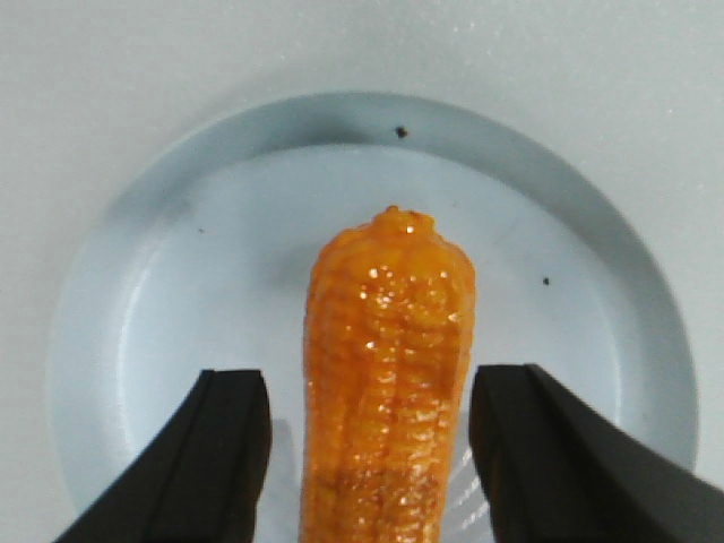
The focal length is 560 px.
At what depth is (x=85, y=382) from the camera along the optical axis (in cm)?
17.3

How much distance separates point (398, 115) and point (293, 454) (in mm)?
107

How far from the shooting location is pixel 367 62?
15.8 centimetres

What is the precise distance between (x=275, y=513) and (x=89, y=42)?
15.4cm

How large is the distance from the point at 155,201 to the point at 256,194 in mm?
29

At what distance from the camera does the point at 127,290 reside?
0.170 meters

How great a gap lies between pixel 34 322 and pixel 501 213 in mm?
150

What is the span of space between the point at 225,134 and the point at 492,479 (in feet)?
0.363

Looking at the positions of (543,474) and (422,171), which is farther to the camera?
(422,171)

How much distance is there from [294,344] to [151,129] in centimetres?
7.8

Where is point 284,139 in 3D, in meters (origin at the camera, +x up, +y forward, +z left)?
(0.034, 0.158, 0.021)

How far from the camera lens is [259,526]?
17.7 centimetres

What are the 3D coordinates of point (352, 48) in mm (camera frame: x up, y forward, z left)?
(59, 158, 2)

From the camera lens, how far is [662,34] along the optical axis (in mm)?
148

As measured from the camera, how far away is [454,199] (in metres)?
0.159

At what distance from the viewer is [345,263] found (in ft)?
0.407

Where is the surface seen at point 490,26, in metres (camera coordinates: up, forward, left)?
(0.063, 0.153, -0.036)

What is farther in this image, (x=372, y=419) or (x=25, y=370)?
(x=25, y=370)

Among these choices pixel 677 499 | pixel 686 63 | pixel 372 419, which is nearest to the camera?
pixel 677 499

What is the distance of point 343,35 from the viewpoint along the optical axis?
0.158m

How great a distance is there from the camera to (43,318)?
0.591 ft

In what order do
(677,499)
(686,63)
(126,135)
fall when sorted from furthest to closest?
1. (126,135)
2. (686,63)
3. (677,499)

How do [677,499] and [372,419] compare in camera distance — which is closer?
[677,499]
